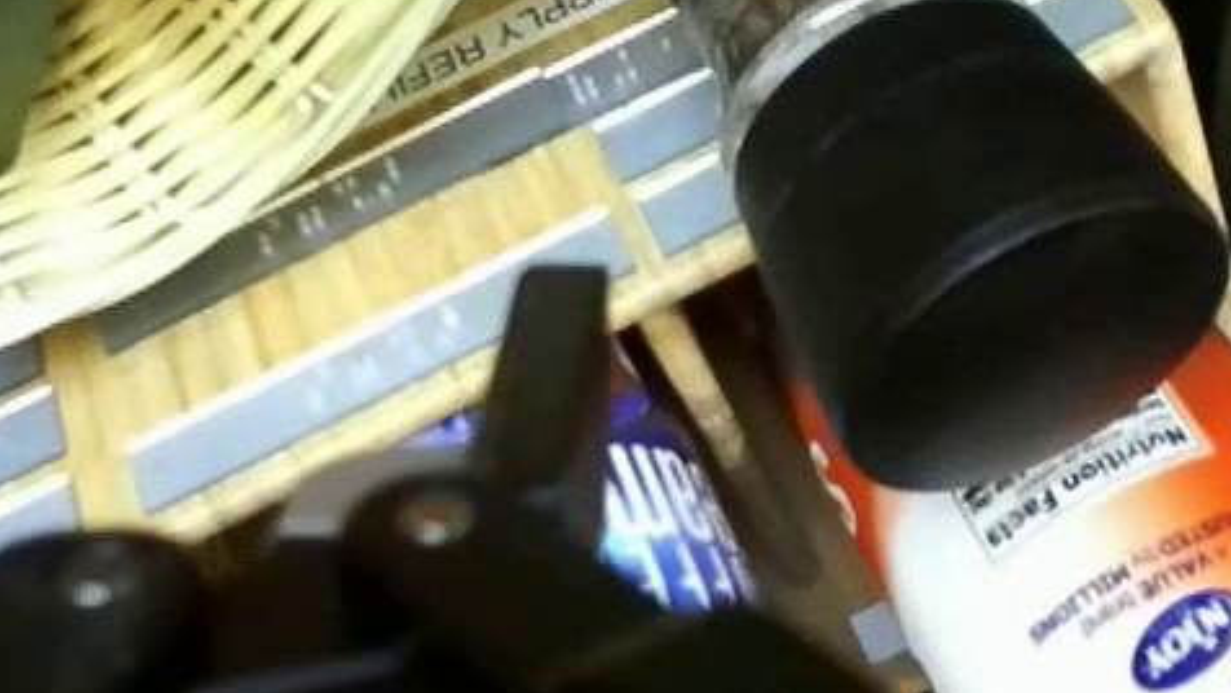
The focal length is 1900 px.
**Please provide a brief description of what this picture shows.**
A blurred, tilted view shows a container with a large black cap in front of a wooden rack, with a woven basket, an N'Joy container, a purple-labelled container and dark gripper parts also in view.

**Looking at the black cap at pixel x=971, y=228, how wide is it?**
55 mm

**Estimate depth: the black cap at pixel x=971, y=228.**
237 mm

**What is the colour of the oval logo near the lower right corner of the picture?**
Blue

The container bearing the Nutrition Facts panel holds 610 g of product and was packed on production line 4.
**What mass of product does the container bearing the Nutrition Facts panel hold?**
610 g

